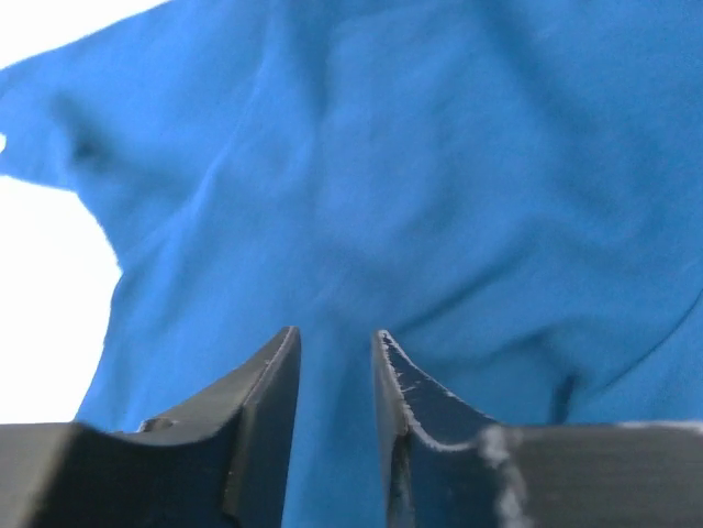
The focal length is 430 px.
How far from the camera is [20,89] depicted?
26.6cm

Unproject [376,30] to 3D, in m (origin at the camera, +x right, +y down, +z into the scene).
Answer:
(0.009, -0.119, 0.214)

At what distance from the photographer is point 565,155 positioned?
17.7cm

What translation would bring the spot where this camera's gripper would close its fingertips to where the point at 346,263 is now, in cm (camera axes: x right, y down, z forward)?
(0.3, -2.6, 4.2)

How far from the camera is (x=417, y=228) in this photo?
0.611 feet

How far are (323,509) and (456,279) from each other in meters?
0.11

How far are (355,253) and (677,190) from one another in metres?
0.13

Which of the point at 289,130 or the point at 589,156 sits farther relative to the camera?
the point at 289,130

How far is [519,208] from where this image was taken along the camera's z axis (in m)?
0.18

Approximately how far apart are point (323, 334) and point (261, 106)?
123 mm

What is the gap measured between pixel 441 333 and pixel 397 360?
0.222 feet

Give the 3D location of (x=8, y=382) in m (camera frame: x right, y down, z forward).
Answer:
(-0.185, 0.060, 0.223)

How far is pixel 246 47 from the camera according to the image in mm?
231

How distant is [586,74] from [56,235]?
0.921 feet

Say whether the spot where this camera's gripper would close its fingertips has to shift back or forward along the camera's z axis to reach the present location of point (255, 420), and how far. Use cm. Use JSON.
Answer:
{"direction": "back", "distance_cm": 6.1}

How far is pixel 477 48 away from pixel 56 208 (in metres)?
0.24

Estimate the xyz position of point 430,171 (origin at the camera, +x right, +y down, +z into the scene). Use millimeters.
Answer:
(32, -43, 191)

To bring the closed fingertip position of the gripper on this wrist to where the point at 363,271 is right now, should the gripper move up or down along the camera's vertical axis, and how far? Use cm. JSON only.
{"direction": "up", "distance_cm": 2.3}

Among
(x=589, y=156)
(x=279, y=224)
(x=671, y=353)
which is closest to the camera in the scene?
(x=671, y=353)

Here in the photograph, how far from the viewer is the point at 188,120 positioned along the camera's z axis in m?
0.23

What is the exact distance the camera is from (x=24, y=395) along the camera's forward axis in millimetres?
219

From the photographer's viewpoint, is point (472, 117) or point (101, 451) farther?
point (472, 117)

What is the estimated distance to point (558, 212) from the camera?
173mm

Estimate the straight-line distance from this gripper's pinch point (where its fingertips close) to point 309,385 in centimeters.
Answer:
4.5

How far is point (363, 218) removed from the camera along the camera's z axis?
0.19m

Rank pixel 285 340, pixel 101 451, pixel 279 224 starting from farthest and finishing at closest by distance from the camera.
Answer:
pixel 279 224 → pixel 285 340 → pixel 101 451

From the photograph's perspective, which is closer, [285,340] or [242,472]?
[242,472]
